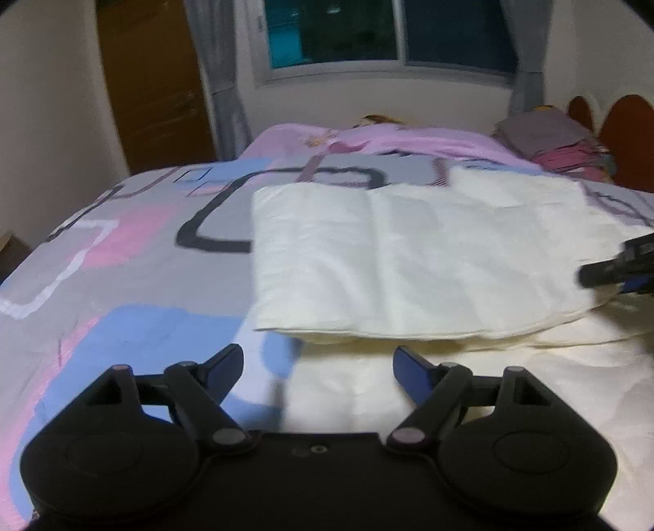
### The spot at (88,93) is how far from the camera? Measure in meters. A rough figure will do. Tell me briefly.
Its depth is about 1.5 metres.

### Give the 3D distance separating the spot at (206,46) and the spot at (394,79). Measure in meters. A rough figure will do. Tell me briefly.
1.1 metres

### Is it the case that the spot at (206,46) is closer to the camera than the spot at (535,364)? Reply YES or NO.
NO.

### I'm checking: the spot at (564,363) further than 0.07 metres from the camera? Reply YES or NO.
YES.

